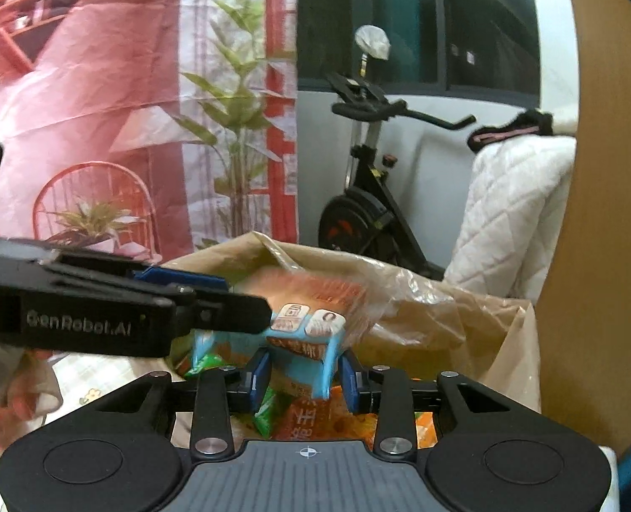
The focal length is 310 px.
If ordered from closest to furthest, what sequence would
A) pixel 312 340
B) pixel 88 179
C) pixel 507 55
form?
pixel 312 340 → pixel 88 179 → pixel 507 55

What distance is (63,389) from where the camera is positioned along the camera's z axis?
0.36 meters

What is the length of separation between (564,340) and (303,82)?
1467 mm

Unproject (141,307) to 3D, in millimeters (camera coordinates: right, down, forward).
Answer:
(-53, 15, 85)

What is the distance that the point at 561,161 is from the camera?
0.45m

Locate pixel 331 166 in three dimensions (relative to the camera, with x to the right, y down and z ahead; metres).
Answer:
(0.082, -0.447, 1.519)

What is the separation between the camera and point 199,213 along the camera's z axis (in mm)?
943

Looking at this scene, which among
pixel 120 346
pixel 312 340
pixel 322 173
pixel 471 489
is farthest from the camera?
pixel 322 173

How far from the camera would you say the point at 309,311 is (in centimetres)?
13.7

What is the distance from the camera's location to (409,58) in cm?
126.5

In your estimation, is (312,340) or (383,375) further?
(312,340)

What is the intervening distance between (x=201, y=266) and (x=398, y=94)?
1369mm

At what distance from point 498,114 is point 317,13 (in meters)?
1.06

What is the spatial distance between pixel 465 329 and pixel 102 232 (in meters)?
0.94

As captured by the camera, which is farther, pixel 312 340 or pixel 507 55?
pixel 507 55

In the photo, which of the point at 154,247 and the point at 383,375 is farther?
the point at 154,247

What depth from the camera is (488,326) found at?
0.24m

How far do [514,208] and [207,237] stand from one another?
2.872ft

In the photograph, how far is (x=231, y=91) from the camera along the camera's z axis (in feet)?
2.76

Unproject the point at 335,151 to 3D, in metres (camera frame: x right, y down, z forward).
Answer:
(0.101, -0.519, 1.500)

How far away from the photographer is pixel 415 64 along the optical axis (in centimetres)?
124.9

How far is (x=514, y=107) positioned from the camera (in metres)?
0.83

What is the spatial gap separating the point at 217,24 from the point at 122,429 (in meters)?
1.03
